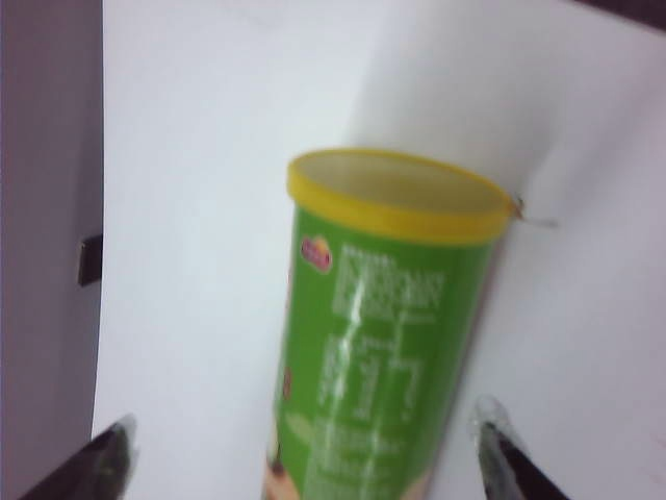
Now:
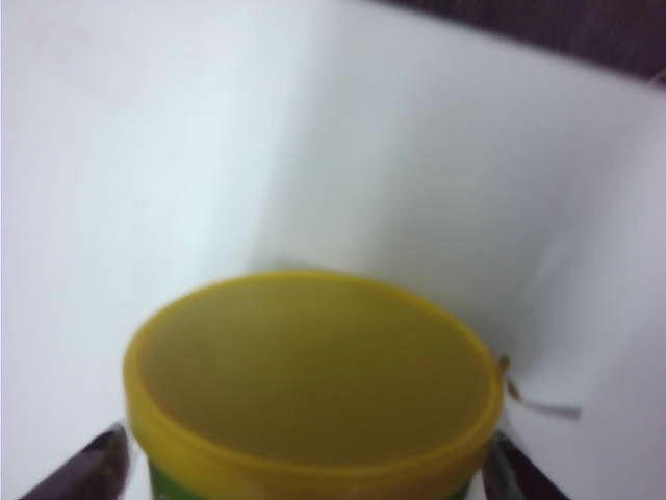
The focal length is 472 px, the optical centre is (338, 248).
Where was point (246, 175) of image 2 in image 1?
[354, 76]
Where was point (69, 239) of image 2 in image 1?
[208, 125]
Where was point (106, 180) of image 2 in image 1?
[244, 79]
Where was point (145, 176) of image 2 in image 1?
[275, 76]
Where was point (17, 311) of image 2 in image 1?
[157, 184]
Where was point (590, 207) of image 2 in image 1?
[605, 102]
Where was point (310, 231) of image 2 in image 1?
[398, 120]
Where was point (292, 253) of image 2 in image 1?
[383, 137]
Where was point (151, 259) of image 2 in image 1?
[272, 142]
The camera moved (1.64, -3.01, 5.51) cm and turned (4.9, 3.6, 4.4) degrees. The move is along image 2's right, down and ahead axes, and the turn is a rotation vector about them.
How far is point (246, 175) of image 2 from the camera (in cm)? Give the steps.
Same point in image 1: (354, 76)
Lens distortion: small
Without the rotation = (354, 76) rotated by (-4.9, -3.6, -4.4) degrees = (313, 121)
Disparity in x = 313 - 246 = 67 px
Pixels from centre = 313 - 338 = -25 px
Depth = (focal length * move right - pixels from centre * move ahead) / disparity = (472 * 1.64 - (-25) * 5.51) / 67 = (774.08 - (-137.75)) / 67 = 911.83 / 67 = 13.6 cm
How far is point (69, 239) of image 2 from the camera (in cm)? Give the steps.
Same point in image 1: (208, 125)
Lens distortion: small
Without the rotation = (208, 125) rotated by (-4.9, -3.6, -4.4) degrees = (170, 177)
Disparity in x = 170 - 69 = 101 px
Pixels from centre = 170 - 338 = -168 px
Depth = (focal length * move right - pixels from centre * move ahead) / disparity = (472 * 1.64 - (-168) * 5.51) / 101 = (774.08 - (-925.68)) / 101 = 1699.76 / 101 = 16.8 cm
